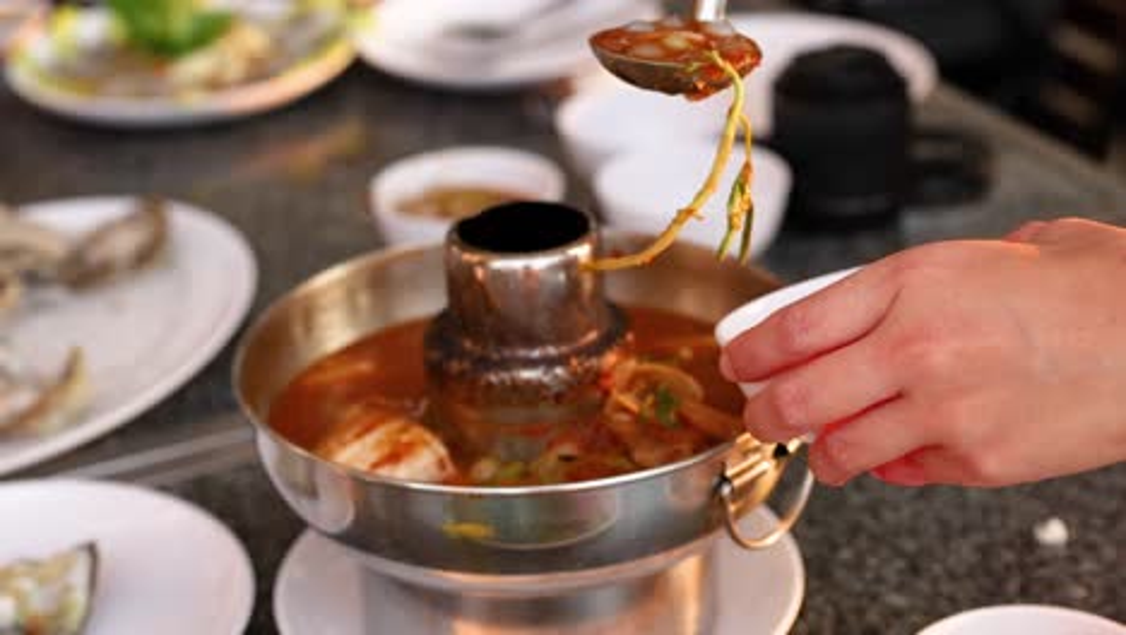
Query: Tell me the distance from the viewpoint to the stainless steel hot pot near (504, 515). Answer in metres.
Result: 0.83
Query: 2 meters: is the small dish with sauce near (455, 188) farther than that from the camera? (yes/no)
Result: No.
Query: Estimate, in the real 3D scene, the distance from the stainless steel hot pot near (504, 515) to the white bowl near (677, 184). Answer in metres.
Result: 0.43
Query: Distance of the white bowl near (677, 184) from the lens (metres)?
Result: 1.22
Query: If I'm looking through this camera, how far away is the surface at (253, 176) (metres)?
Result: 1.40
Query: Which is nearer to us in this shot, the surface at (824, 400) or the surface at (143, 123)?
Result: surface at (824, 400)
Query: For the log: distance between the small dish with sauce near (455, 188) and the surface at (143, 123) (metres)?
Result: 0.31
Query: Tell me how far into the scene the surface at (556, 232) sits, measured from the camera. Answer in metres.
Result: 0.92
